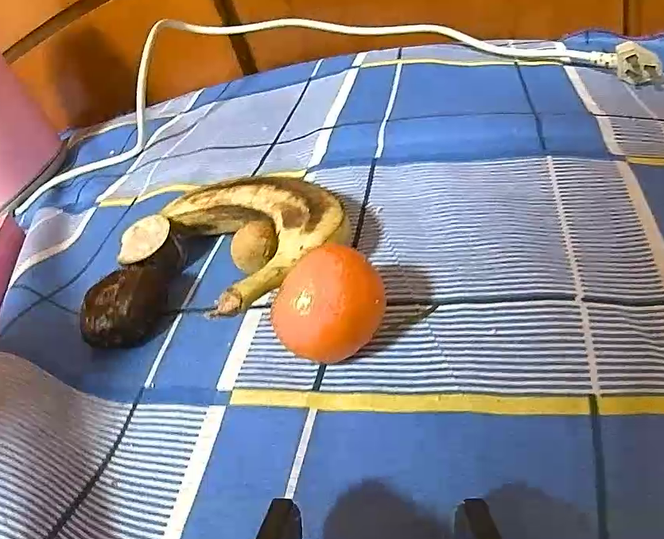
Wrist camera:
Operator: Please report the distance between the lens and pixel (153, 334). Report lengths in centimetres. Just the number.
Robot: 21.5
Operator: Please report the distance between the lens and pixel (637, 257). Report lengths in centimetres. Just the number.
Robot: 17.5
Operator: For pixel (599, 229) and pixel (212, 265), whose distance to the camera is larger?
Robot: pixel (212, 265)
